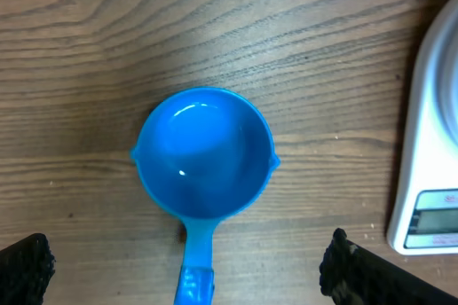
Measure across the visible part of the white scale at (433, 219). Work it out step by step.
Physical size ≈ 18.0 cm
Edge pixels: (431, 26), (431, 254)
Size in the image = 254 − 26 = 228 px
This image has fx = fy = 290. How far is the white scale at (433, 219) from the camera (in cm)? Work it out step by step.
Depth = focal length × physical size ÷ size in the image = 290 × 18.0 ÷ 228 = 22.9 cm
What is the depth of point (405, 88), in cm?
22.1
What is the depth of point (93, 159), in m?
0.23
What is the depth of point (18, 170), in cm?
23.1
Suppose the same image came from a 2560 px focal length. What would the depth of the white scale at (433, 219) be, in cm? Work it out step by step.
Depth = focal length × physical size ÷ size in the image = 2560 × 18.0 ÷ 228 = 202.1 cm
